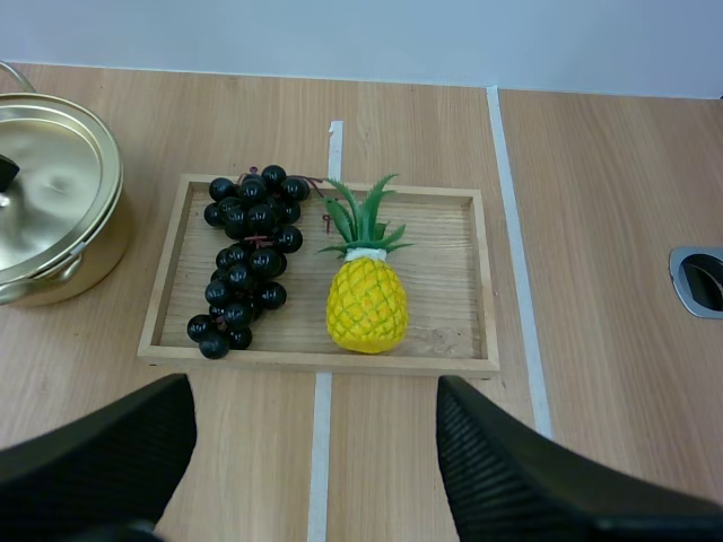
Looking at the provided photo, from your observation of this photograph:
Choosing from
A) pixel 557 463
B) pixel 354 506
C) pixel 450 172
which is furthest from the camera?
pixel 450 172

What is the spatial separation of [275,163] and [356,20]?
0.498ft

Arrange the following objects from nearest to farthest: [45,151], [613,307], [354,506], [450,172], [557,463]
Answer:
[557,463] → [354,506] → [45,151] → [613,307] → [450,172]

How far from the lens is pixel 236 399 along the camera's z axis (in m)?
0.324

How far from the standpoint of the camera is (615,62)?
17.41 inches

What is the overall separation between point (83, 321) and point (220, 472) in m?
0.164

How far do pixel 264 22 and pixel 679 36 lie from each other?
0.395m

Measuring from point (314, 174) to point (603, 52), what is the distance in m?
0.313

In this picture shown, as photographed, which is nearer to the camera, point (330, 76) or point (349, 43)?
point (349, 43)

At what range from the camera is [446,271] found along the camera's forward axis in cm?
36.7

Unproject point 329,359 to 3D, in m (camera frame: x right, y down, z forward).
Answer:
(-0.027, 0.061, 0.318)

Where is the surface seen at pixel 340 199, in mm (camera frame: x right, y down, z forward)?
(-23, -67, 387)

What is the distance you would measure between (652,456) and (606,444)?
0.034 m

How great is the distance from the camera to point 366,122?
44.1 cm

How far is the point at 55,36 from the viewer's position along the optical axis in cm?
42.4

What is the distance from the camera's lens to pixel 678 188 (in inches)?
16.76

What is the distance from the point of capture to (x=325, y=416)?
1.056 feet

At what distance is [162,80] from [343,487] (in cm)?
42.9

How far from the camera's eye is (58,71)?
45.0cm

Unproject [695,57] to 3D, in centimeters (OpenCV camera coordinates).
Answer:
(33.0, -21.9, 43.6)

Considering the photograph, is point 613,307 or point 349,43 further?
point 349,43

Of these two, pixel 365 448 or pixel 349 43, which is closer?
pixel 365 448

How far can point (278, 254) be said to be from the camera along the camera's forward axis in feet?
1.058
